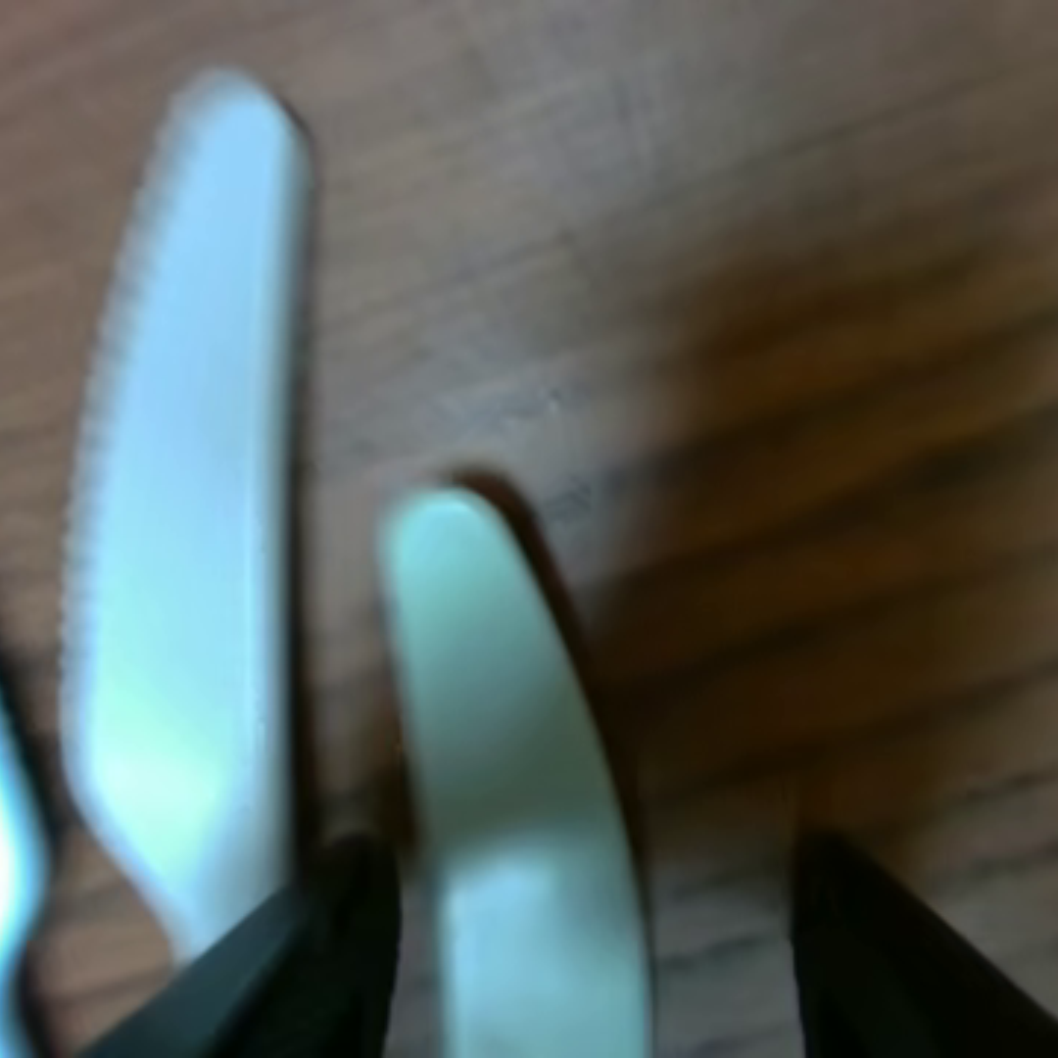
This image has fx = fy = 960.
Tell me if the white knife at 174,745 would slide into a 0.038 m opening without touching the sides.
Yes.
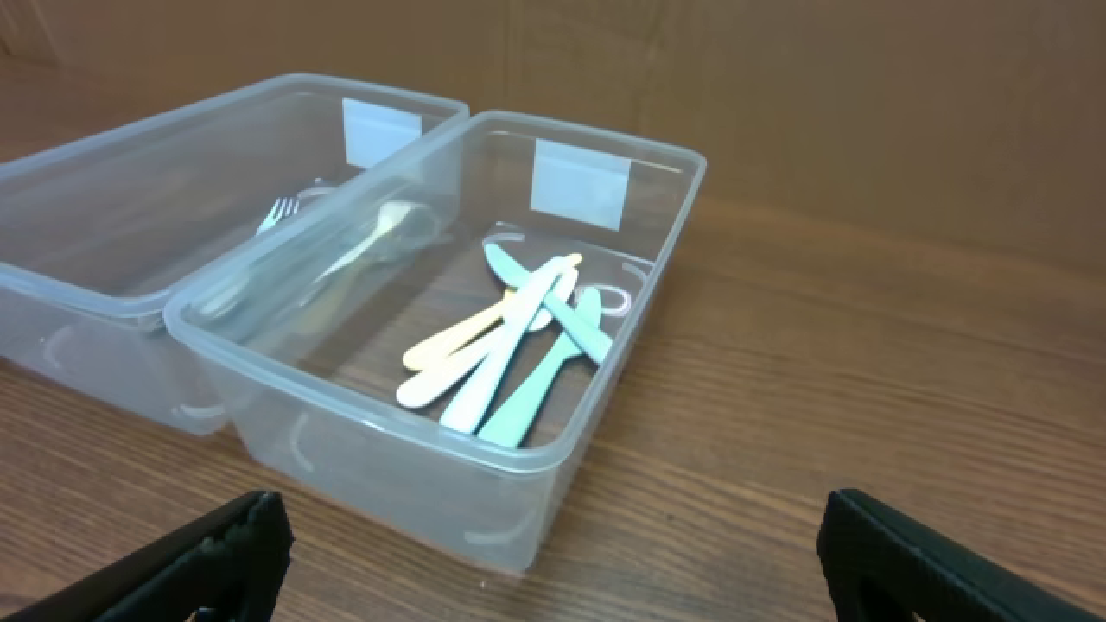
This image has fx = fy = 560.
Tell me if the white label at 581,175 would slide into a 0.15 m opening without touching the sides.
Yes.
